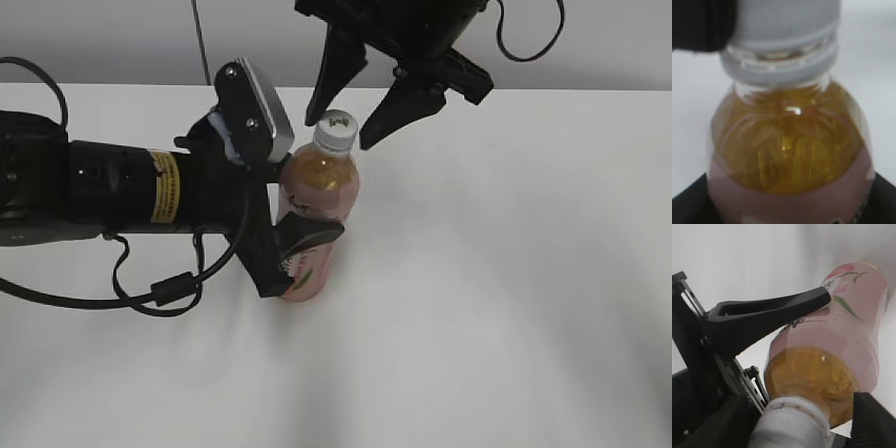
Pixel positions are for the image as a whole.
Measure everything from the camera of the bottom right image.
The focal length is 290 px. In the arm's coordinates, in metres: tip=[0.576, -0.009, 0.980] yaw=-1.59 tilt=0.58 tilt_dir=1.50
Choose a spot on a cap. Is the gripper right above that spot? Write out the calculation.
Cap: at (788, 439)
Going straight down, the gripper lands at: (801, 415)
Gap right in the image: about 0.004 m
Gap up in the image: about 0.001 m
Image right, in the arm's axes = (cos(yaw), sin(yaw)) = (cos(-1.59), sin(-1.59)) = (-0.019, -1.000)
Image up, in the arm's axes = (-sin(yaw), cos(yaw)) = (1.000, -0.019)
Move = gap right * image right + gap up * image up = 0.004 * (-0.019, -1.000) + 0.001 * (1.000, -0.019) = (0.001, -0.004) m
Target = tip + move = (0.576, -0.009) + (0.001, -0.004) = (0.577, -0.013) m
Distance to move = sqrt(0.001^2 + (-0.004)^2) = 0.004 m
Lined up (within 0.02 m)? 0.004 < 0.02, so yes
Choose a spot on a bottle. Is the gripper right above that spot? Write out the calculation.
Bottle: at (844, 342)
Going straight down, the gripper lands at: (801, 415)
Gap right in the image: about 0.000 m
Gap up in the image: about 0.020 m
Image right, in the arm's axes = (cos(yaw), sin(yaw)) = (cos(-1.59), sin(-1.59)) = (-0.019, -1.000)
Image up, in the arm's axes = (-sin(yaw), cos(yaw)) = (1.000, -0.019)
Move = gap right * image right + gap up * image up = 0.000 * (-0.019, -1.000) + 0.020 * (1.000, -0.019) = (0.020, 0.000) m
Target = tip + move = (0.576, -0.009) + (0.020, 0.000) = (0.596, -0.009) m
Distance to move = sqrt(0.020^2 + 0.000^2) = 0.02000 m
Lined up (within 0.02 m)? 0.02000 >= 0.02, so no
